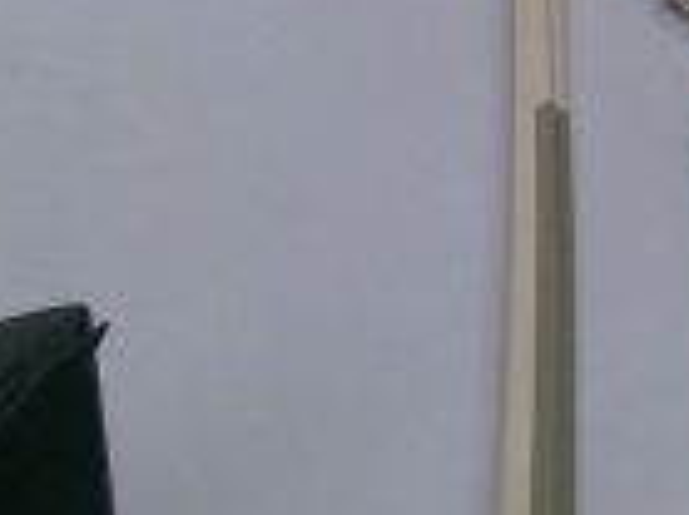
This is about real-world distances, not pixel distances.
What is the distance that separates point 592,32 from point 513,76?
43 millimetres

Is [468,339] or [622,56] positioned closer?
[468,339]

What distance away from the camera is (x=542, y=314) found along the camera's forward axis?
26.0cm

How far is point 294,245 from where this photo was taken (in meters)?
0.286

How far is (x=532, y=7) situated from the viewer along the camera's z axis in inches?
14.41

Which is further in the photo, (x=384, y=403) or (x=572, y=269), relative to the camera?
(x=572, y=269)

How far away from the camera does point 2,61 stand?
1.185 feet

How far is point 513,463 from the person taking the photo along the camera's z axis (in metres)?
0.227

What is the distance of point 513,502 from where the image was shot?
21.9 cm

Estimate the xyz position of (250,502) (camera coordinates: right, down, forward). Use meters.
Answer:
(-0.019, 0.051, 0.226)

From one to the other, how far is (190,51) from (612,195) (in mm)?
149

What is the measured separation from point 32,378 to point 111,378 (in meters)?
0.173

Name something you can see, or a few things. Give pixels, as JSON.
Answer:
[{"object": "hanger", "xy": [547, 195]}]

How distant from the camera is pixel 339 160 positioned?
0.313 metres

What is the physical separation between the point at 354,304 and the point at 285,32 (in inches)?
5.33

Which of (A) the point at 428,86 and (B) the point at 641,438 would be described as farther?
(A) the point at 428,86

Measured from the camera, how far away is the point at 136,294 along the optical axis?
27.6 cm

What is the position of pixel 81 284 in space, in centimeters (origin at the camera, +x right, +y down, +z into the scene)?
(-6.5, 0.7, 28.0)
